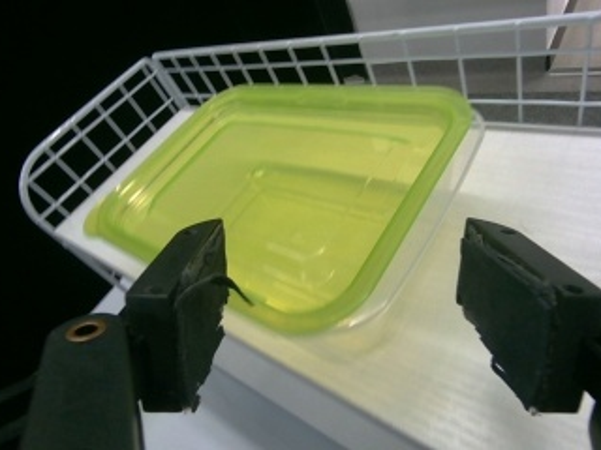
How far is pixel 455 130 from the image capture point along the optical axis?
0.460 ft

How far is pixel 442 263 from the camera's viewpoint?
6.42 inches

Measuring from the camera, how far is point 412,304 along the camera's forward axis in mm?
156

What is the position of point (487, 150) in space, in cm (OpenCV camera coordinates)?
(9.0, -3.6, 19.3)

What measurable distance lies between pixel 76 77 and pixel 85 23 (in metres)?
0.14

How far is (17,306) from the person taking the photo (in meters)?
1.13

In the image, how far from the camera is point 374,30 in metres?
1.77

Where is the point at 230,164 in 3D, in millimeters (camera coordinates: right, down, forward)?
(-36, -31, 212)

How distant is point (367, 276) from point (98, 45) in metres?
1.22

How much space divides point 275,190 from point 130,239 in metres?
0.07

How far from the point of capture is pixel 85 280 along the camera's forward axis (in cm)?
124.5

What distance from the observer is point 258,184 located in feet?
0.65

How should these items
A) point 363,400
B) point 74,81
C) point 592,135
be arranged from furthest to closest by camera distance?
point 74,81 > point 592,135 > point 363,400

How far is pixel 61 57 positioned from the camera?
1.03 metres

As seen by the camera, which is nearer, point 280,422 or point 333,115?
point 333,115

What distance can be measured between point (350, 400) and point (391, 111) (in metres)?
0.12

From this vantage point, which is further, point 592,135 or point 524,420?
point 592,135

